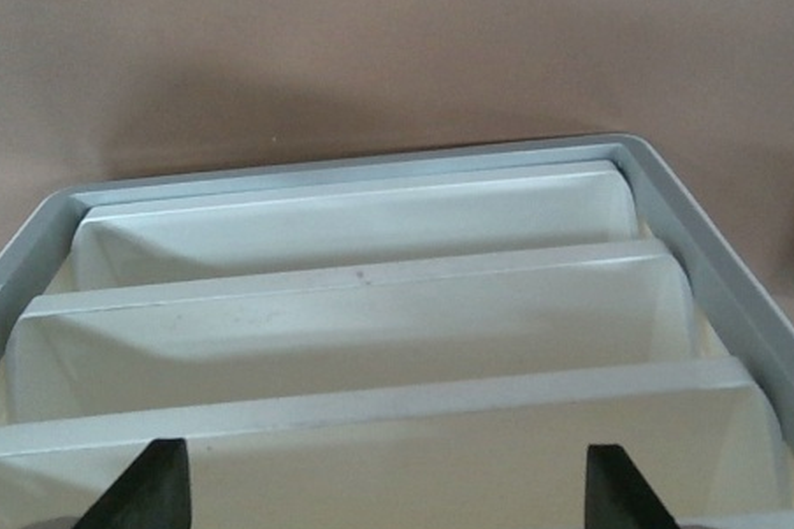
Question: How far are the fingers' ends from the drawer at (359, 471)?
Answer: About 4.9 cm

